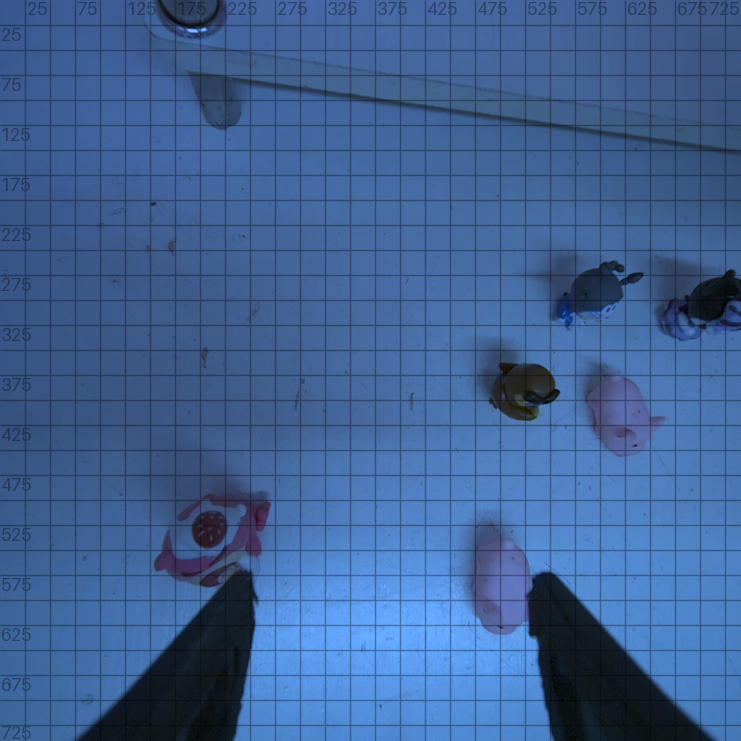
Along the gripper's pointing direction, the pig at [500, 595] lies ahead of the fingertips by 82 mm.
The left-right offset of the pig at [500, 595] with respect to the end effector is 58 mm to the right.
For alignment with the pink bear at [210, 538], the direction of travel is left.
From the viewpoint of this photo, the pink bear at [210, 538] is 166 mm away.
